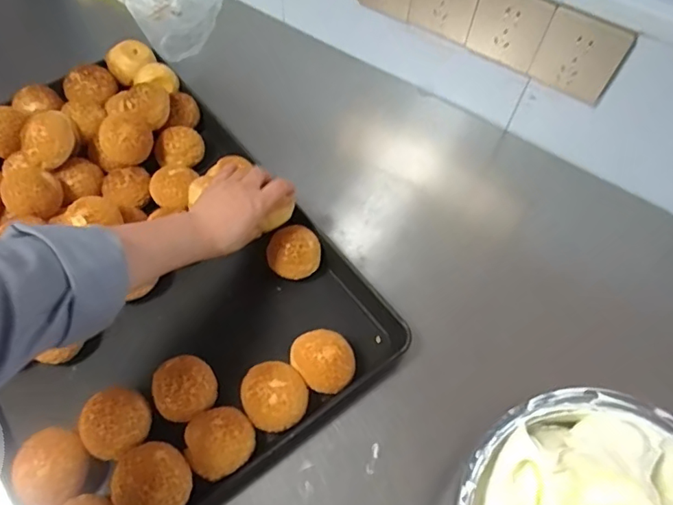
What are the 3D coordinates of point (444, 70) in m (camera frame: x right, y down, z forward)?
(0.145, -0.246, 0.723)

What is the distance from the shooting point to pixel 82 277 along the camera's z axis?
0.341 m

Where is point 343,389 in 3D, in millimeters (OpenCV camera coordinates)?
(6, 135, 519)

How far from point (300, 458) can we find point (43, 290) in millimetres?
299

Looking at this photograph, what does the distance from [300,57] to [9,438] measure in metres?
0.649

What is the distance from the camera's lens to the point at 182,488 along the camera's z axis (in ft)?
1.463

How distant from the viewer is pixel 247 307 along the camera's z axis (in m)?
0.596

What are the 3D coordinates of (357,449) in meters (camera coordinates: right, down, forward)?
(0.019, 0.193, 0.515)

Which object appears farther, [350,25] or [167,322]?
[350,25]

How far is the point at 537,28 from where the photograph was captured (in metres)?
0.602

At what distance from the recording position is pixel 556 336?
2.864ft

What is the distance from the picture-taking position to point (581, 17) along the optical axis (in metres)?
0.569

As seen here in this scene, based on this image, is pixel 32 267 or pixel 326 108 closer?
pixel 32 267

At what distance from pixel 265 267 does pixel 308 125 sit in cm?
39.7

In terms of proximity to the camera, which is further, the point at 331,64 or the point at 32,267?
the point at 331,64

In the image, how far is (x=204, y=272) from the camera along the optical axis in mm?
605

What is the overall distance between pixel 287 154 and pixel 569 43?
48.6 cm

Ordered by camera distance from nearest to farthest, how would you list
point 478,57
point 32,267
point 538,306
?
point 32,267, point 478,57, point 538,306

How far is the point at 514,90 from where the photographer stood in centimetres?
68.3

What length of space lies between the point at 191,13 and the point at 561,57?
0.506 meters

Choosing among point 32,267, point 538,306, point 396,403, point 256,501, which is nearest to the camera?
point 32,267

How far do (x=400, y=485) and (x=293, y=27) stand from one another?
2.124ft

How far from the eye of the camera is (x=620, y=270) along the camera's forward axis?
0.806 meters
